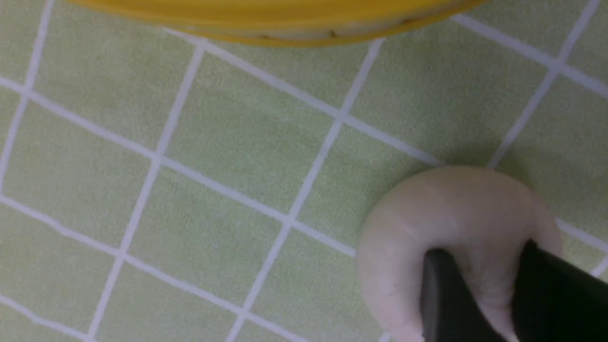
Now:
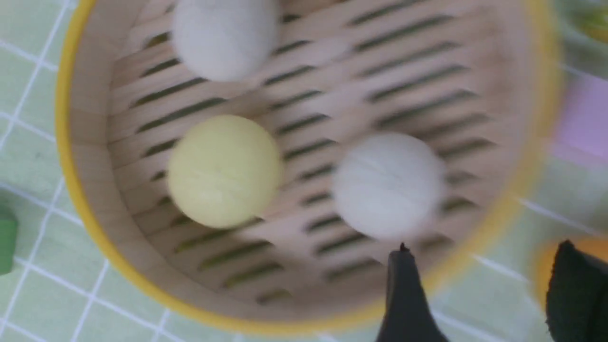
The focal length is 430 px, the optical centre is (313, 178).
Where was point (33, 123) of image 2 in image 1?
out of view
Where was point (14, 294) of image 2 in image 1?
out of view
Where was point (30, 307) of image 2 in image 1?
out of view
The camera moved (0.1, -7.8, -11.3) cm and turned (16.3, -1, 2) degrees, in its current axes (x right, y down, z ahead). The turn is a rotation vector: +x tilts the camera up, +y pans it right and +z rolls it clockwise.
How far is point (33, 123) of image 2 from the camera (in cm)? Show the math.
Same point in image 1: out of view, so can't triangulate
Estimated depth ≈ 26.9 cm
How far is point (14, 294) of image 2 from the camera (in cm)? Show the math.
Same point in image 1: out of view, so can't triangulate
Estimated depth ≈ 27.1 cm
